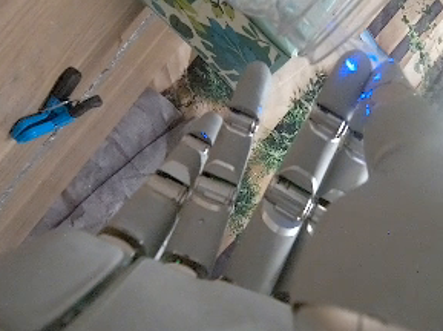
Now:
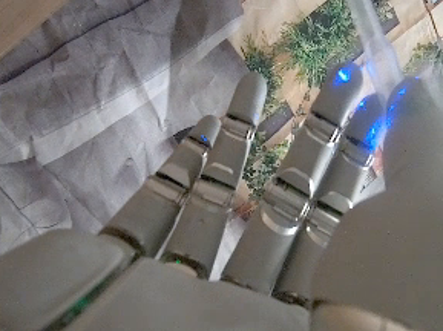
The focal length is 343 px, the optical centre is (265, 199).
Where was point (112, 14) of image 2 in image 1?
[114, 170]
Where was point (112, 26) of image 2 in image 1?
[115, 180]
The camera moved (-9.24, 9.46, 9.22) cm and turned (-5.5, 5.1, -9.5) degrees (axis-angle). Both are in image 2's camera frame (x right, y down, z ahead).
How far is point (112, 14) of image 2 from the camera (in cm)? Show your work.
Same point in image 1: (114, 170)
Lens distortion: small, but non-square pixels can throw off triangulation
Depth ≈ 50.9 cm
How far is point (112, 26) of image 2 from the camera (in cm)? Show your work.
Same point in image 1: (115, 180)
Lens distortion: small, but non-square pixels can throw off triangulation
Depth ≈ 51.1 cm
